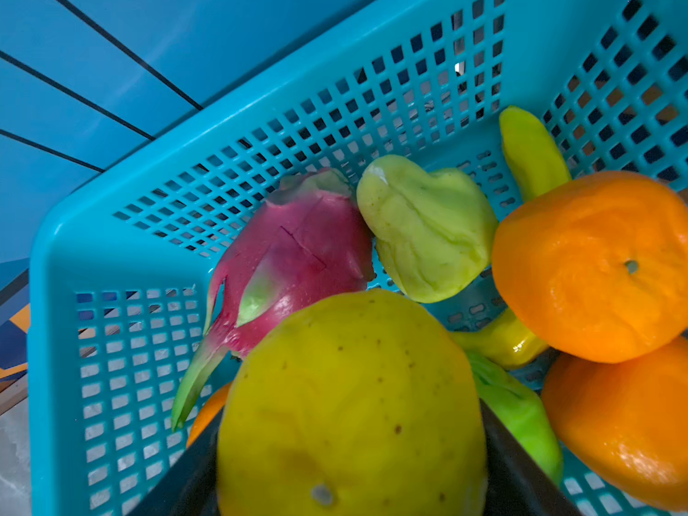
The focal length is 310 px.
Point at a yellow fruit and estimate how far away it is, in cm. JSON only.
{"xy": [353, 436], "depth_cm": 6.0}
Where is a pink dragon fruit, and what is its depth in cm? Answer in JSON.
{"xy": [298, 257], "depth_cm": 15.8}
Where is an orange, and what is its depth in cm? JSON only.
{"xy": [599, 254], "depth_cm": 11.5}
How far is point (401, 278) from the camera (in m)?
0.168
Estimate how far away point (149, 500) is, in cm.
6.1
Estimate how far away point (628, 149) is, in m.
0.151
